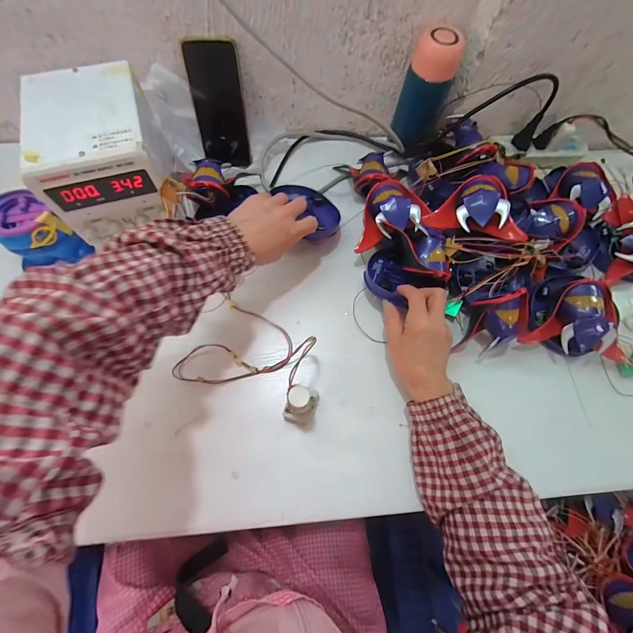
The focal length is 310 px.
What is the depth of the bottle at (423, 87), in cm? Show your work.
Opposite edges: (451, 26), (404, 148)
Physical size: about 20.0 cm
Size in the image = sqrt((451 - 404)^2 + (148 - 26)^2) = 131 px
Depth = focal length * physical size / size in the image = 310 * 20.0 / 131 = 47.3 cm
